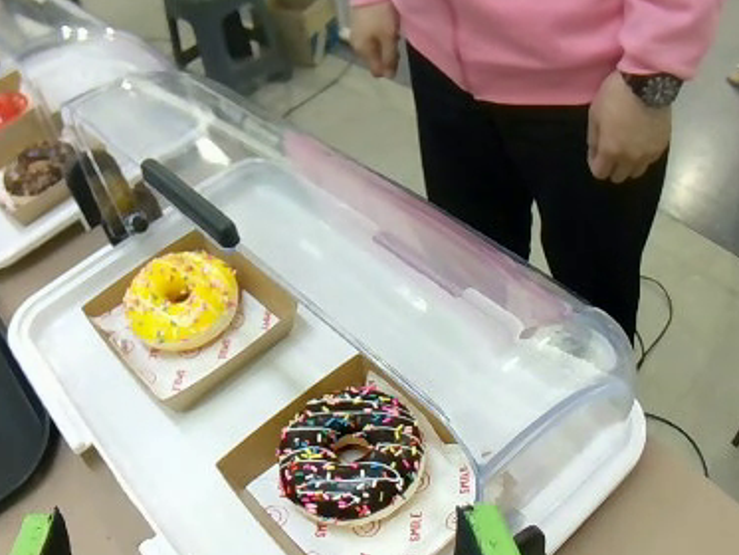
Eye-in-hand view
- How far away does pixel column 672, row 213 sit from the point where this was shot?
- 72.6 inches
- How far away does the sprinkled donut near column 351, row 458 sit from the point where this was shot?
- 17.1 inches
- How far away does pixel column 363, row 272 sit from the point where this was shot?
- 16.9 inches
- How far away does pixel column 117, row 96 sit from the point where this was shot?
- 21.3 inches
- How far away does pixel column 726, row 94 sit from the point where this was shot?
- 86.6 inches
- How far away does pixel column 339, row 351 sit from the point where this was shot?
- 21.1 inches
